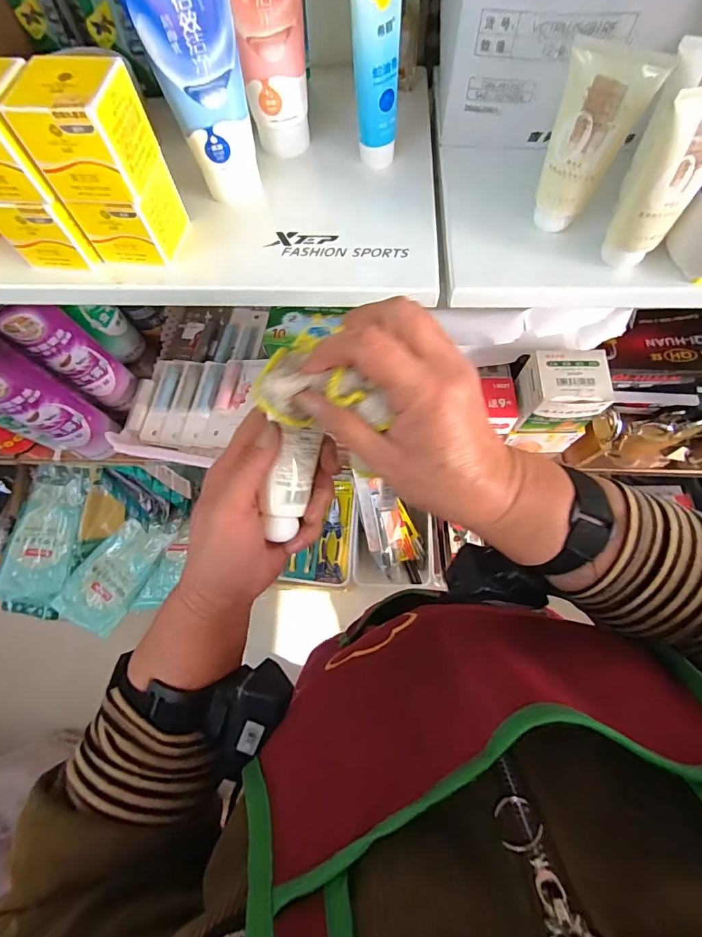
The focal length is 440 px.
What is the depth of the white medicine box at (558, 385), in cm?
53.0
